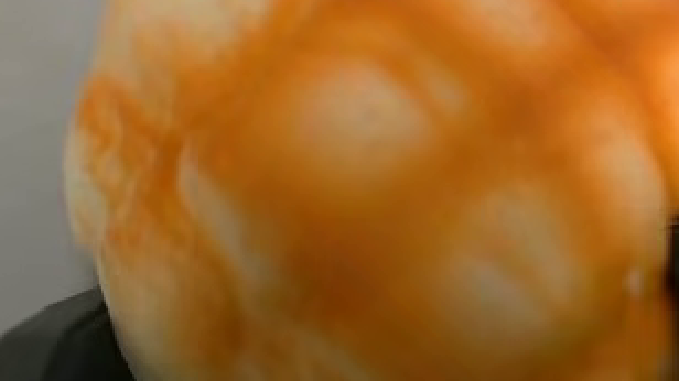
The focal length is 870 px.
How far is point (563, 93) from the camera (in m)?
0.077
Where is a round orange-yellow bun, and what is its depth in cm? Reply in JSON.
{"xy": [406, 111], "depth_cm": 7.3}
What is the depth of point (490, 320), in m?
0.073
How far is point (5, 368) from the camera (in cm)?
7.7
